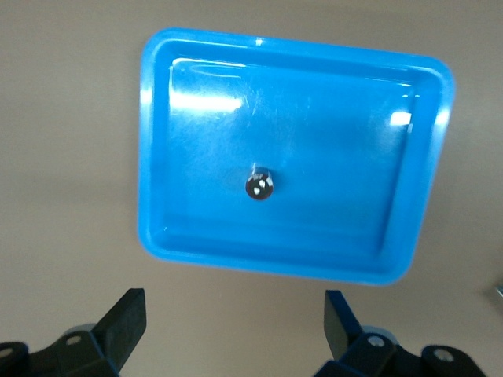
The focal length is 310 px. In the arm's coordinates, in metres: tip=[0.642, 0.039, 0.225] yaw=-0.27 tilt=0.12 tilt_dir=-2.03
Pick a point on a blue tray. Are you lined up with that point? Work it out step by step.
Blue tray: pixel (341, 126)
Spot straight below the gripper: (249, 204)
Gap right in the image ≈ 0.112 m
Gap up in the image ≈ 0.095 m
Image right, in the arm's axes = (cos(yaw), sin(yaw)) = (cos(-0.27), sin(-0.27)) = (0.964, -0.267)
Image up, in the arm's axes = (-sin(yaw), cos(yaw)) = (0.267, 0.964)
Move = gap right × image right + gap up × image up = 0.112 × (0.964, -0.267) + 0.095 × (0.267, 0.964) = (0.133, 0.062) m
Target = tip + move = (0.642, 0.039) + (0.133, 0.062) = (0.775, 0.101) m
Distance to move = √(0.133² + 0.062²) = 0.147 m
Lined up (within 0.02 m)? 0.147 ≥ 0.02, so no
